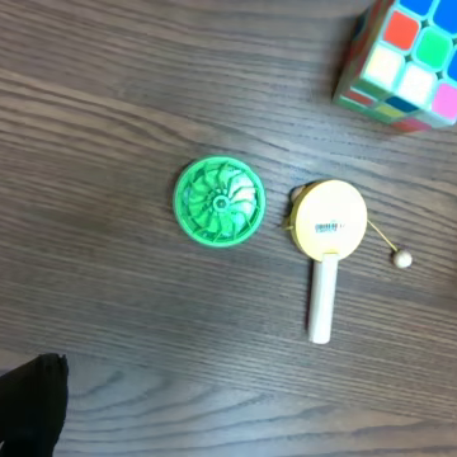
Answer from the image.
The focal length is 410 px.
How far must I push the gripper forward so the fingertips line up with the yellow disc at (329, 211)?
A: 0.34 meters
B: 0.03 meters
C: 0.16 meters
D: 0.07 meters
C: 0.16 meters
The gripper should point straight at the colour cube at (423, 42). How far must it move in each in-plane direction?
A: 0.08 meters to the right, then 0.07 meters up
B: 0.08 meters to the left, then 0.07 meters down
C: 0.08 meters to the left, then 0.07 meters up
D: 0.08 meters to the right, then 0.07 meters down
A: 0.08 meters to the right, then 0.07 meters up
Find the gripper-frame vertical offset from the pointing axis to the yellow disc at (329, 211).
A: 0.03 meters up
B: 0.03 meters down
B: 0.03 meters down
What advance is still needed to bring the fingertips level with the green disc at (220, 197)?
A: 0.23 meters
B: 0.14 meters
B: 0.14 meters
